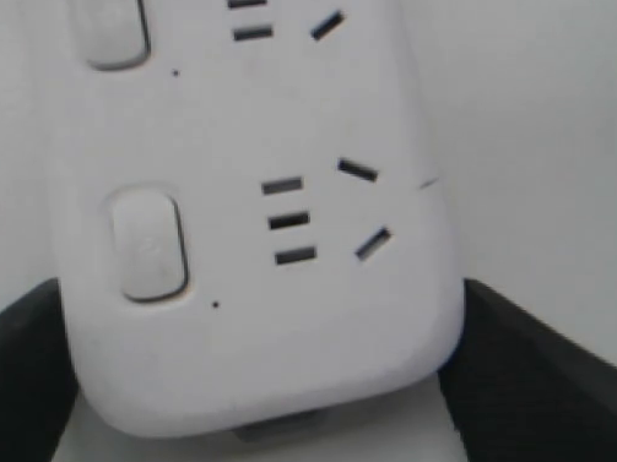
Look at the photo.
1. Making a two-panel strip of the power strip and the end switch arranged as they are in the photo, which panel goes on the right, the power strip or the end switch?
the power strip
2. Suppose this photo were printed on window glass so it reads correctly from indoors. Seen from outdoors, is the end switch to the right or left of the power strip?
right
